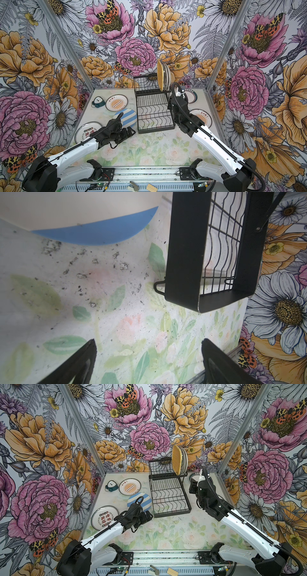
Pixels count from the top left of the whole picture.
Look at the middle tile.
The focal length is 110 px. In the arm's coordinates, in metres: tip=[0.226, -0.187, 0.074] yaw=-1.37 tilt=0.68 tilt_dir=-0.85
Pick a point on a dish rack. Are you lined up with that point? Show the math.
Dish rack: pixel (184, 241)
Going straight down, the gripper lands at: (120, 318)
Offset right in the picture ≈ 0.056 m
Offset up in the picture ≈ 0.092 m
Picture right, in the arm's axes = (cos(yaw), sin(yaw)) = (cos(-1.37), sin(-1.37)) = (0.199, -0.980)
Picture up, in the arm's axes = (-sin(yaw), cos(yaw)) = (0.980, 0.199)
Move = offset right × picture right + offset up × picture up = 0.056 × (0.199, -0.980) + 0.092 × (0.980, 0.199) = (0.101, -0.037) m
Target = tip + move = (0.226, -0.187) + (0.101, -0.037) = (0.327, -0.224) m
Length of the move = √(0.101² + (-0.037)²) = 0.108 m
Lined up (within 0.02 m)? 0.108 ≥ 0.02, so no
